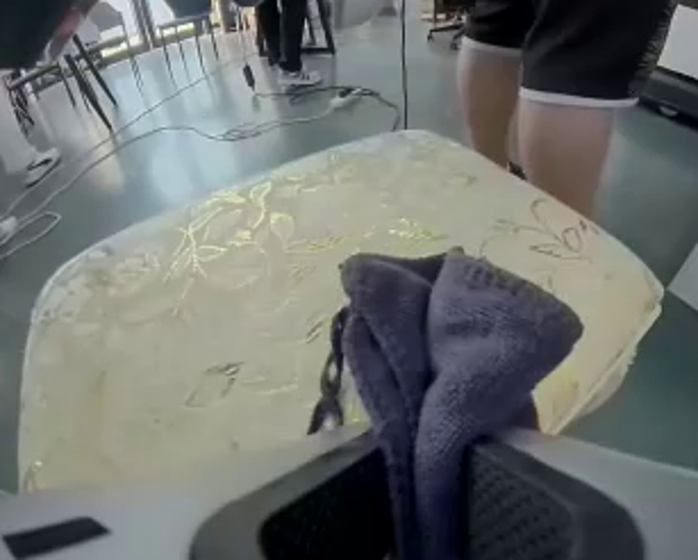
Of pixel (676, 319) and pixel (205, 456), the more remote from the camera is pixel (676, 319).
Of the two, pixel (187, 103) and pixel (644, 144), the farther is pixel (187, 103).
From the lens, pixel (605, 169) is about 0.907m away.
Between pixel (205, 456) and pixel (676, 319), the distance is 0.846m.
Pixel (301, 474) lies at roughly 0.076m from the camera.
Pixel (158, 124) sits 1.667m from the camera.
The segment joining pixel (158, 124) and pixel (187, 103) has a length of 0.281m.
